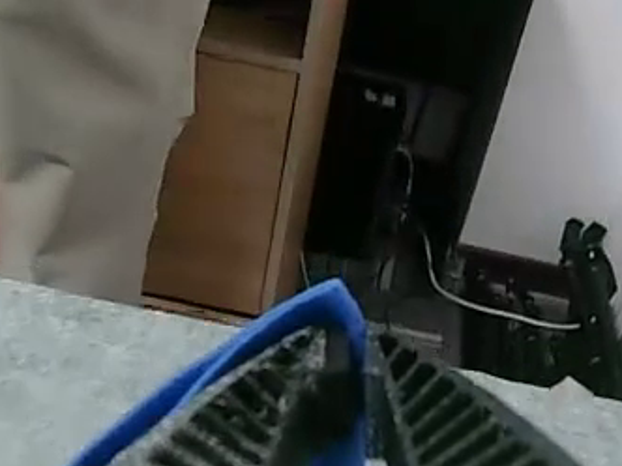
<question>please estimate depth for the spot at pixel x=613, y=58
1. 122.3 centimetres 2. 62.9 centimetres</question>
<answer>1</answer>
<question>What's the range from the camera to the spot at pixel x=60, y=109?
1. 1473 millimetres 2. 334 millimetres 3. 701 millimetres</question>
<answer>3</answer>
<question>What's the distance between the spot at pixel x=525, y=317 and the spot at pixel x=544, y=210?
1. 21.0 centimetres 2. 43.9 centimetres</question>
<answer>1</answer>
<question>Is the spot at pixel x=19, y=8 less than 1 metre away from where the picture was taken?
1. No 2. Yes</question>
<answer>2</answer>
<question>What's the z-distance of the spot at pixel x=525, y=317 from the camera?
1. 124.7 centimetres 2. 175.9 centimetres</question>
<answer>1</answer>
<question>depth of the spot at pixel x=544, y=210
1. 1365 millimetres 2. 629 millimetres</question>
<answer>1</answer>
